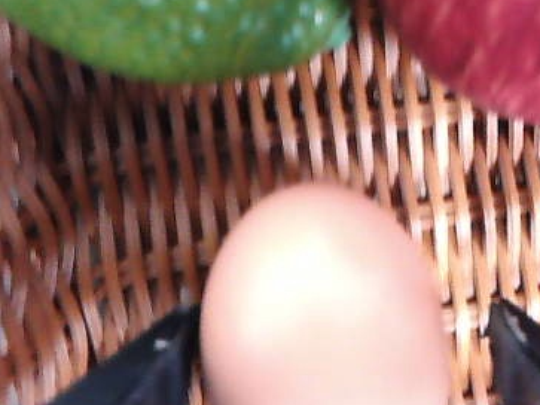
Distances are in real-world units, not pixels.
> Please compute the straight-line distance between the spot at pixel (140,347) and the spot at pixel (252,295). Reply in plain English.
About 1.9 centimeters apart.
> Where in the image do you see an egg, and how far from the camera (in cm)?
(325,347), 10.5 centimeters
